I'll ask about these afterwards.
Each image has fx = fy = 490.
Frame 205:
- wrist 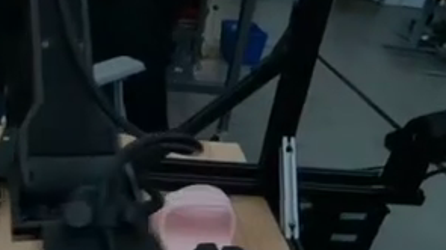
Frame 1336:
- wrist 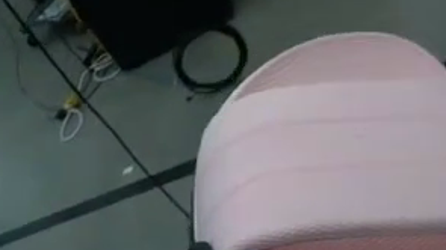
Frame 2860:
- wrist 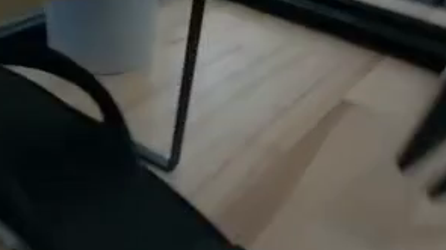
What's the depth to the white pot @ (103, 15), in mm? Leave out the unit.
385
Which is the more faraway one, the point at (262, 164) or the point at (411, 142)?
point at (262, 164)
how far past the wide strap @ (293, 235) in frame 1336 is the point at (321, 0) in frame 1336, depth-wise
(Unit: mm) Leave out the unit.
1950
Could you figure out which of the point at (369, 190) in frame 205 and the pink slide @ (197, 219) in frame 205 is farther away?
point at (369, 190) in frame 205
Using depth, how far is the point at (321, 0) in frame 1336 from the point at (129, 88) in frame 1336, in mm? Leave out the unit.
887
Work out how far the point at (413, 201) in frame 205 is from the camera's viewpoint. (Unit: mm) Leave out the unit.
873
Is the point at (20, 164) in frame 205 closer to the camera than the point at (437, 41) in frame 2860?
Yes
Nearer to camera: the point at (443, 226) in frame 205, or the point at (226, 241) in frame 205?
point at (226, 241) in frame 205
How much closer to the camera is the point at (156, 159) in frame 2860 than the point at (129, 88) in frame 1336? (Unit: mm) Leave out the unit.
1908
